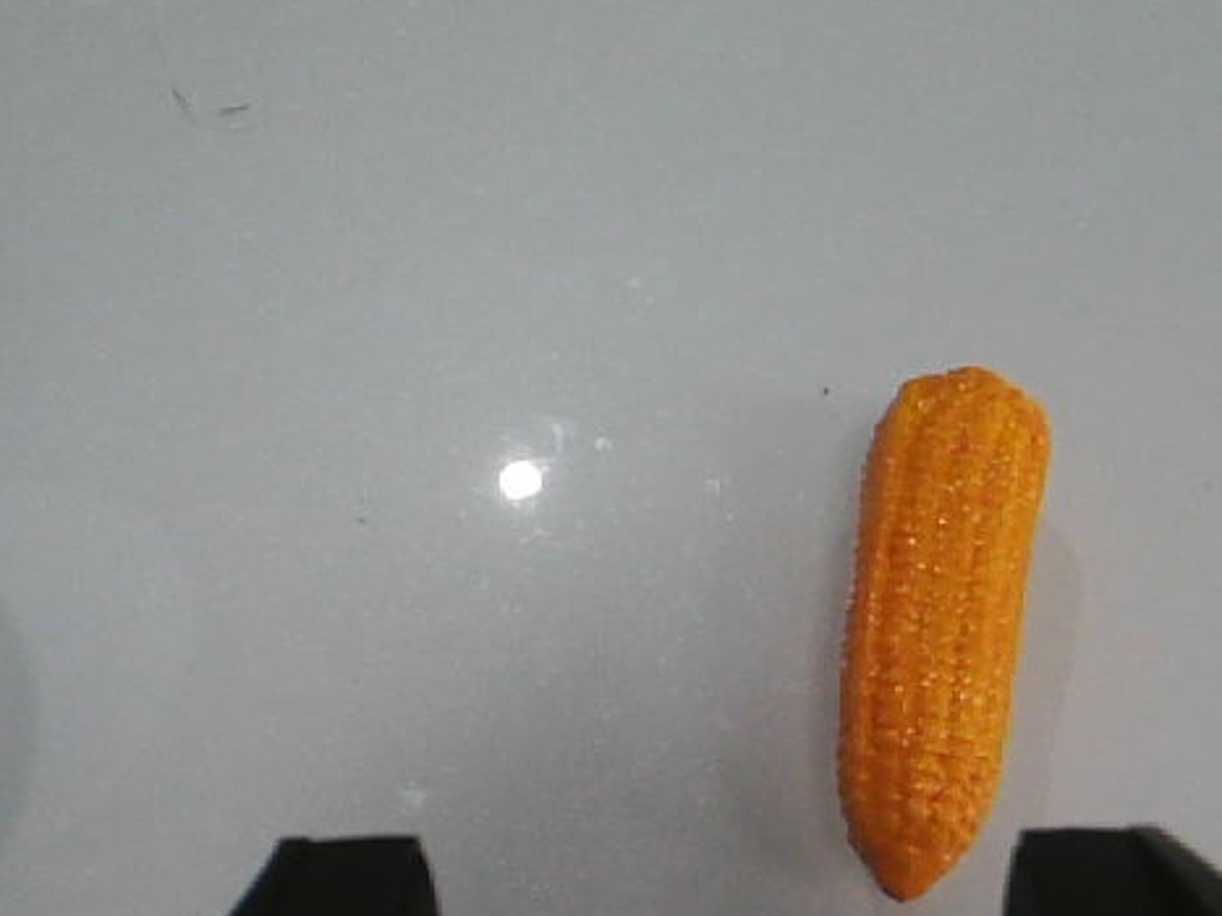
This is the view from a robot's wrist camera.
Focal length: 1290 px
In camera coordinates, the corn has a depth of 30.3cm.
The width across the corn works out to 4.2cm.
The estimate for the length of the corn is 13.4cm.
